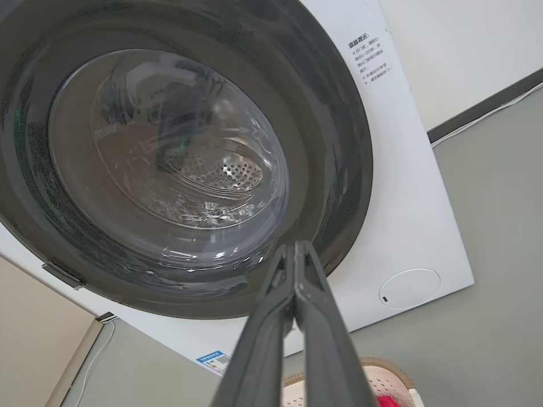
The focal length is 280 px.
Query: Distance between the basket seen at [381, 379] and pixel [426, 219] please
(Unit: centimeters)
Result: 22.9 centimetres
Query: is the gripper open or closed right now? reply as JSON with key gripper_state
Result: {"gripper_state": "closed"}
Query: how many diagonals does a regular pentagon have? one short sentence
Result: A regular pentagon has five diagonals.
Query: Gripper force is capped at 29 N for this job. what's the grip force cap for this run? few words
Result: 29 N
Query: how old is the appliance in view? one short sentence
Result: I can't tell its age from the photo.
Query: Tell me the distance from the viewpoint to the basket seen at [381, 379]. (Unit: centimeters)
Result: 35.8 centimetres
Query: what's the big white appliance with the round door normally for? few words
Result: Washing clothes
